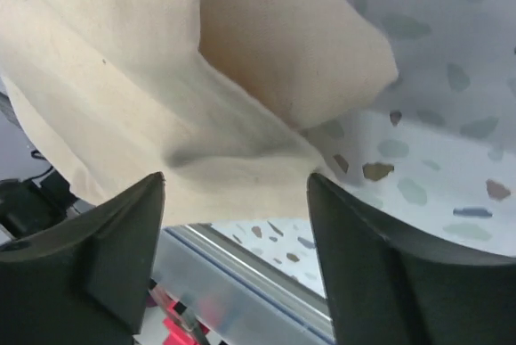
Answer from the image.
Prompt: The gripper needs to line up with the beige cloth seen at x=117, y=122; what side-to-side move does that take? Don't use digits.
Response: left by six centimetres

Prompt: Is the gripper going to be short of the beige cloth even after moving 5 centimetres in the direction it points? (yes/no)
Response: no

